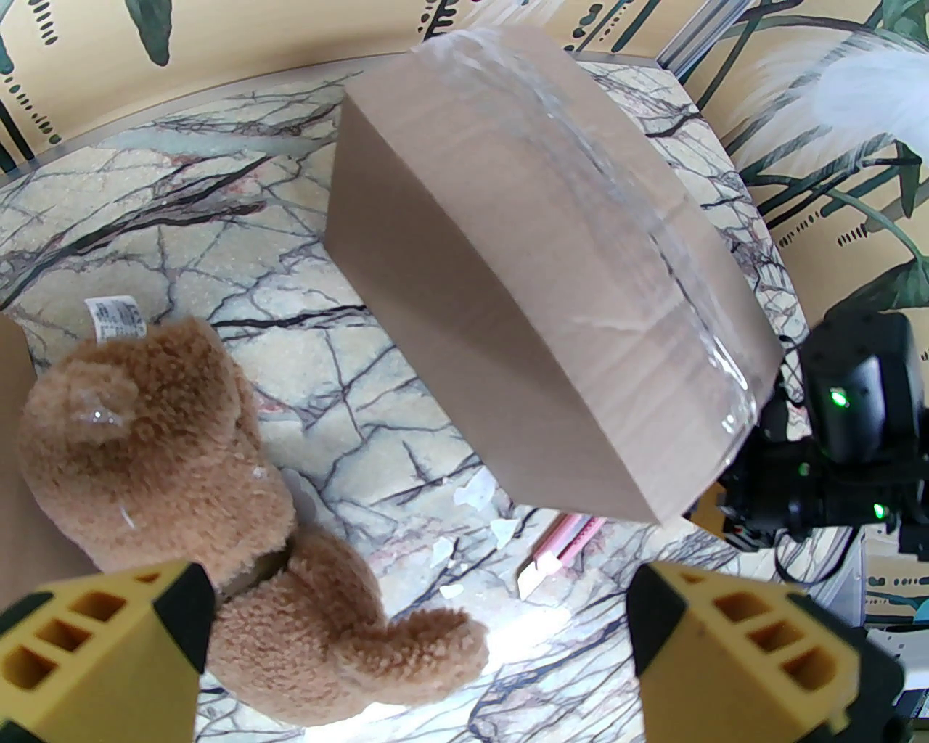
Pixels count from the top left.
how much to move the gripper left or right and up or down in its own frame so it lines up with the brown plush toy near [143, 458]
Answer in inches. Left by 3.7 in; down by 0.8 in.
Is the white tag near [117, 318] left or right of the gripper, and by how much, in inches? Left by 4.7 in.
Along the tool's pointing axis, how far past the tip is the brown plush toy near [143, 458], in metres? Roughly 0.064 m.
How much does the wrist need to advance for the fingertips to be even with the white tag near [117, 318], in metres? Roughly 0.106 m.
